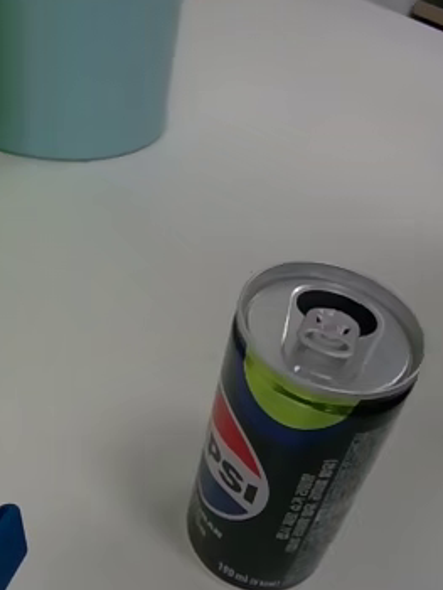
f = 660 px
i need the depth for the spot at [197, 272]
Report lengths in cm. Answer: 35.2 centimeters
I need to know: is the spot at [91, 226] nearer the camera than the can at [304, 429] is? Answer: No
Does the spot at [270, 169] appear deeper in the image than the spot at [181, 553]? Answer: Yes
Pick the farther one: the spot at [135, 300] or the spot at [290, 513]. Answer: The spot at [135, 300]
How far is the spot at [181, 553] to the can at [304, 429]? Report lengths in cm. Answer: 8.8 centimeters
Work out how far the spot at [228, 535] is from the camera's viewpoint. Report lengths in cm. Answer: 20.3 centimeters
